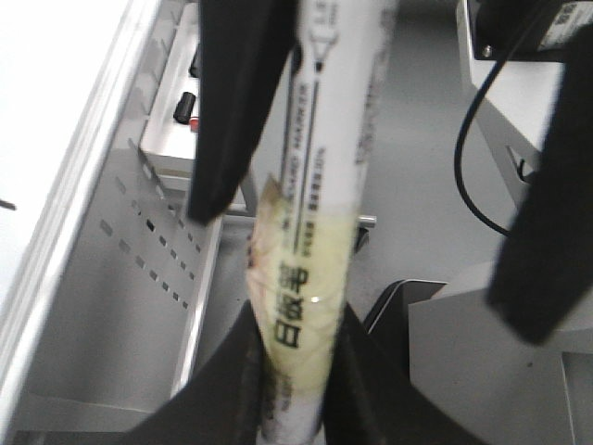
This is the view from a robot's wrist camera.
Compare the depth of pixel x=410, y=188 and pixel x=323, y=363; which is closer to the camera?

Pixel x=323, y=363 is in front.

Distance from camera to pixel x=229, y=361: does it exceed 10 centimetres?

Nope

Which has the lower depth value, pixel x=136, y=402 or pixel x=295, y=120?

Pixel x=295, y=120 is nearer.

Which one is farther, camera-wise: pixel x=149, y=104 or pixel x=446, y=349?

Pixel x=446, y=349 is farther.

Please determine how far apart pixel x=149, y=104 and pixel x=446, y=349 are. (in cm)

They're about 57.1 centimetres apart.

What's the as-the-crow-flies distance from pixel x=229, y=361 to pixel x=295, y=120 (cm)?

Straight line: 4.5 centimetres.

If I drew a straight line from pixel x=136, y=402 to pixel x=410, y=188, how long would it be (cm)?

~95.5 centimetres

